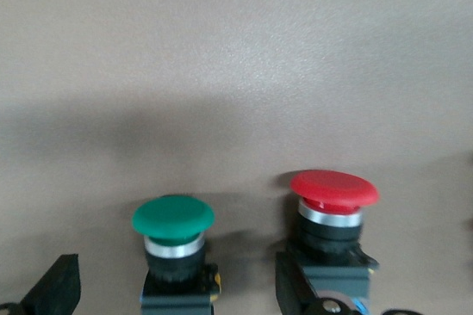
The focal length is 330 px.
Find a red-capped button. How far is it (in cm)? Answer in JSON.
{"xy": [334, 192], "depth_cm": 14.8}
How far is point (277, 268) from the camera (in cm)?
14.2
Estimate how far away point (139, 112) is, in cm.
17.1
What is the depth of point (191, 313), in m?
0.156
